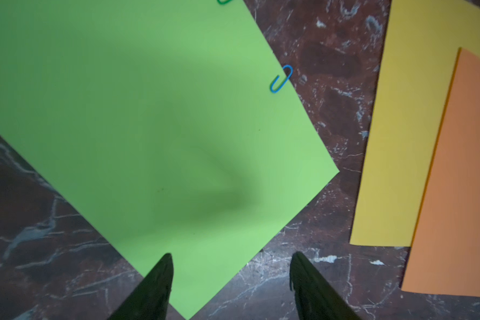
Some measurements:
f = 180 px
### Does the lime green sheet @ [147, 122] lie left or right of the jaws?
left

### What forward advance puts the fingertips level with the lime green sheet @ [147, 122]? Give it in mm. Digits only.
43

